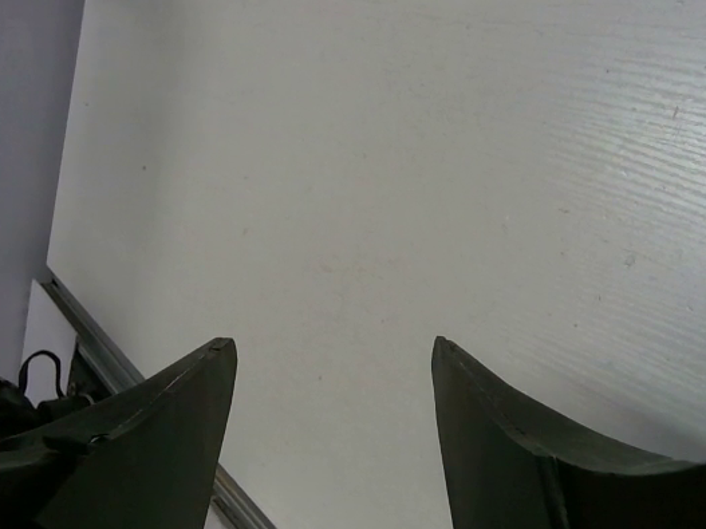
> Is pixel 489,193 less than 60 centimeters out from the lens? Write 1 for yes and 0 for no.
1
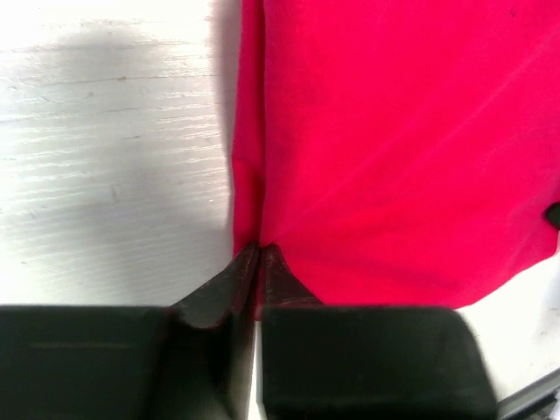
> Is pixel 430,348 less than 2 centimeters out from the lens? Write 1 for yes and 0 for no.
0
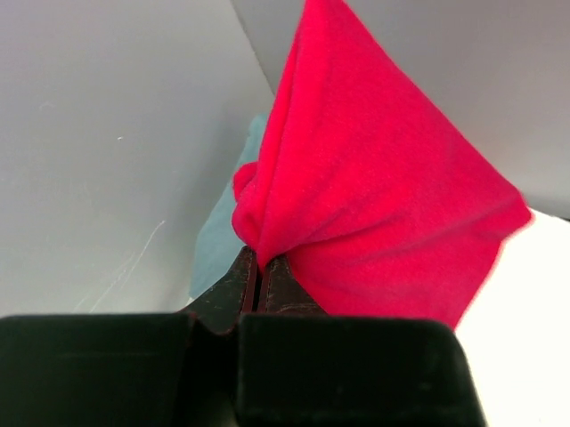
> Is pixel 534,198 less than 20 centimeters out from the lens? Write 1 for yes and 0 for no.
0
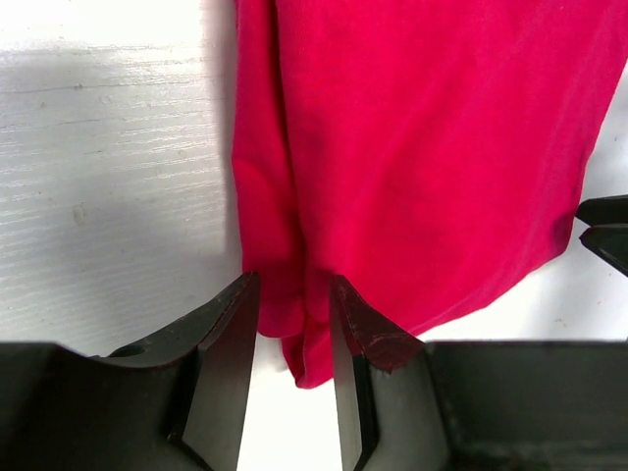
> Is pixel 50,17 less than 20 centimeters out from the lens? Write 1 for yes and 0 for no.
1
